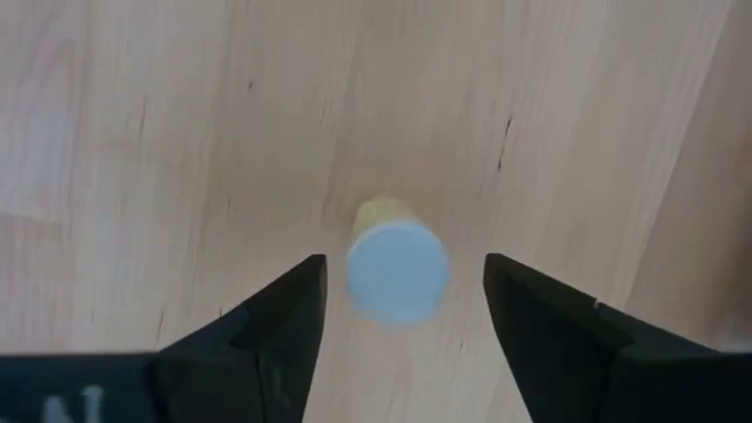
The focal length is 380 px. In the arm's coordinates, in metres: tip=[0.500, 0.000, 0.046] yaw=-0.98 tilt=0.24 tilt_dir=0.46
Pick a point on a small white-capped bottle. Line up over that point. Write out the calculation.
Small white-capped bottle: at (397, 273)
Where the gripper would land: (412, 273)
Gap right in the image ≈ -0.006 m
Gap up in the image ≈ 0.004 m
Image right, in the arm's axes = (cos(yaw), sin(yaw)) = (cos(-0.98), sin(-0.98)) = (0.557, -0.830)
Image up, in the arm's axes = (-sin(yaw), cos(yaw)) = (0.830, 0.557)
Move = gap right × image right + gap up × image up = -0.006 × (0.557, -0.830) + 0.004 × (0.830, 0.557) = (0.000, 0.007) m
New position = tip + move = (0.500, 0.000) + (0.000, 0.007) = (0.500, 0.007) m
Distance to move = √(0.000² + 0.007²) = 0.007 m
Lined up already (within 0.02 m)? 0.007 < 0.02, so yes
